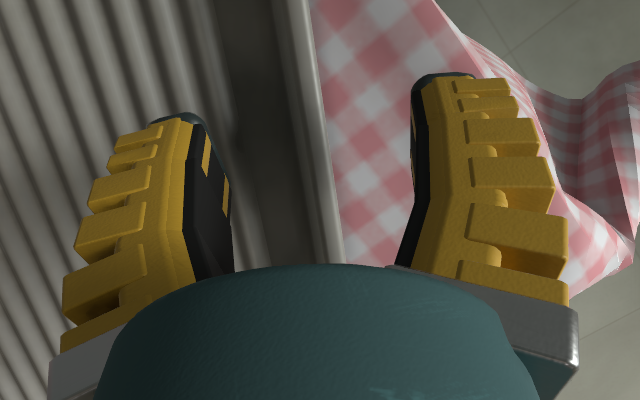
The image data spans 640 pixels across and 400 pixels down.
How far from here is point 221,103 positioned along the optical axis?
0.573 feet

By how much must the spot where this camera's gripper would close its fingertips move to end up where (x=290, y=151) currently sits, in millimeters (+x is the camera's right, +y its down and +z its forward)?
(-12, -10, 65)

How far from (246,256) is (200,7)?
0.385 ft

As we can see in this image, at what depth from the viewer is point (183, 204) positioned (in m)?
0.09

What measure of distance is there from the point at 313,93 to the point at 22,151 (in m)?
0.15

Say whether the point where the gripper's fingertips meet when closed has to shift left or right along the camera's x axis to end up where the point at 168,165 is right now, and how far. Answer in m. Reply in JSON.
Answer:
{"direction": "left", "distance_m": 0.036}

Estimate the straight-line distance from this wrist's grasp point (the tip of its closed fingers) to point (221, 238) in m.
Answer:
0.04

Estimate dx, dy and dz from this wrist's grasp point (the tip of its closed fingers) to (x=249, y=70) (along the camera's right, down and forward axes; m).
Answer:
(-0.029, -0.044, 0.054)

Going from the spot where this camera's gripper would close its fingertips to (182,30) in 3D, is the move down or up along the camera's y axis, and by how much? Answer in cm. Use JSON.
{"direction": "up", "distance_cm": 6.0}

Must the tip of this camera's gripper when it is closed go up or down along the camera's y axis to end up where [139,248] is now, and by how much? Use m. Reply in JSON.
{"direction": "down", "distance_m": 0.023}

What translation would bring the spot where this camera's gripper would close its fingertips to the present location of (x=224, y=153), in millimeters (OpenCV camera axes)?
(-43, -8, 65)

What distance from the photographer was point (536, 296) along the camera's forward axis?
0.06 metres

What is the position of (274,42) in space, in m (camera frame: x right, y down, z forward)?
(-0.019, -0.067, 0.166)

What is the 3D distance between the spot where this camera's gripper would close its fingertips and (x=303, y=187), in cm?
6.9

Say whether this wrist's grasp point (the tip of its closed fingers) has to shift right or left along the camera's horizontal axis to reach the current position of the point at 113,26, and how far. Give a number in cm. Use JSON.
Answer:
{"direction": "left", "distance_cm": 8.6}

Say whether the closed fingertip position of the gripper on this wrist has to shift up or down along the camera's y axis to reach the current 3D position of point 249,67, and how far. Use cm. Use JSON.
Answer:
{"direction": "up", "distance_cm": 4.5}

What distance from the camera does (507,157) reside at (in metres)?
0.08

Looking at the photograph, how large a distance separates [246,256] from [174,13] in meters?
0.12

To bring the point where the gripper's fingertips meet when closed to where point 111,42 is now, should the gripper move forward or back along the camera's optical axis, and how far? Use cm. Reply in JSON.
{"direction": "forward", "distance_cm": 5.3}

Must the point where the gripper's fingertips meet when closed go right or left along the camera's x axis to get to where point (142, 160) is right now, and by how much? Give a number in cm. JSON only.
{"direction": "left", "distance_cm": 4.4}
